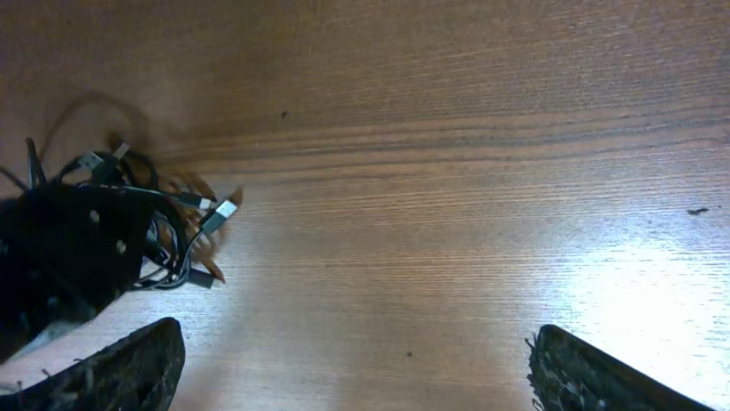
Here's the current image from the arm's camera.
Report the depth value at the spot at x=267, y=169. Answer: 27.9 cm
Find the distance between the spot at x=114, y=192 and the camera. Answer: 23.2 cm
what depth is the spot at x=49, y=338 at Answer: 18.3 cm
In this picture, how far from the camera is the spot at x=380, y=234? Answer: 27.4 cm
